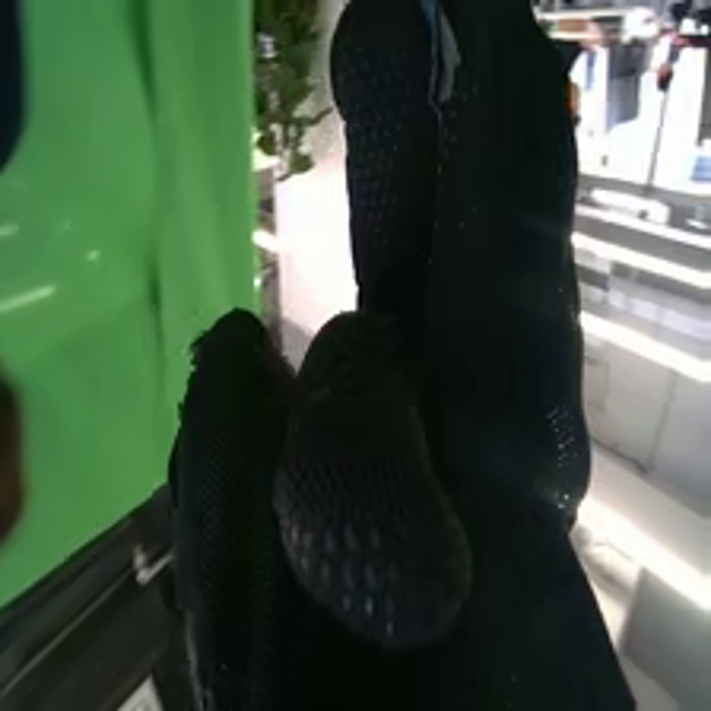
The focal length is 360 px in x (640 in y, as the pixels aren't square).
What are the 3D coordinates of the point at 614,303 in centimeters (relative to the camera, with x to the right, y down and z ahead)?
(222.0, -24.7, 309.5)

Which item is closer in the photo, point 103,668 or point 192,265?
point 192,265

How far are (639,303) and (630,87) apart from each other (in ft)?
3.415

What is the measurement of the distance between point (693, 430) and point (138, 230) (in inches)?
139.36

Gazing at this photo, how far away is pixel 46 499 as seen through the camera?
1041 mm

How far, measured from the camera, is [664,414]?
2710 millimetres

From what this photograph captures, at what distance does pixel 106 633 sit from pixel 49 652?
0.876ft

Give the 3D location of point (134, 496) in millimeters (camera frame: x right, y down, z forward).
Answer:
(-768, 276, 1221)

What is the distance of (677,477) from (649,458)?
0.179 m

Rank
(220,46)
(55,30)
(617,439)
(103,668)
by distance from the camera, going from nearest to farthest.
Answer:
(55,30), (220,46), (103,668), (617,439)

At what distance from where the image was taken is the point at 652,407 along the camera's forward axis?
2.751m

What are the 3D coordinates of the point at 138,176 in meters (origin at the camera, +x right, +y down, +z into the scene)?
(-0.694, -0.313, 1.118)

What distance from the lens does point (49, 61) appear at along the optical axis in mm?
897

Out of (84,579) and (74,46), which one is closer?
(74,46)

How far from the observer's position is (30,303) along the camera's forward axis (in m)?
0.943

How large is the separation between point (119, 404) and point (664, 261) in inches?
147.19

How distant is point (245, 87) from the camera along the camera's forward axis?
1.400 m

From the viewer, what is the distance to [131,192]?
1108mm

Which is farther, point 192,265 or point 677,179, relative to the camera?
point 677,179

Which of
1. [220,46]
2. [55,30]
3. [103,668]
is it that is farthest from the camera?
[103,668]

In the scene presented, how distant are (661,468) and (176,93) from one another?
3.486 m

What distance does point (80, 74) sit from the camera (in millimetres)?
953

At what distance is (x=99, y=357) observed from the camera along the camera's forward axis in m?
1.091
